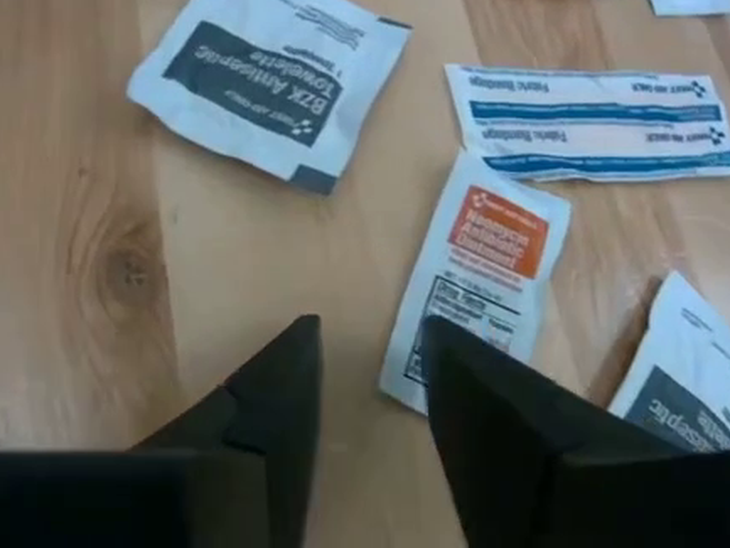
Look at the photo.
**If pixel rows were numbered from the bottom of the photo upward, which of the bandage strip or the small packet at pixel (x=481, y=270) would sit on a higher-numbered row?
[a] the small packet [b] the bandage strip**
b

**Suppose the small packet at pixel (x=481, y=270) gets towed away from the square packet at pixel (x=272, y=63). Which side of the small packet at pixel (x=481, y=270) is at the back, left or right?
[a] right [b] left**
b

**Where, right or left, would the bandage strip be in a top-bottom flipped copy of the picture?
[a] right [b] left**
a

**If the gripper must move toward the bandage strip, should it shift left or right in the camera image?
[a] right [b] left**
a

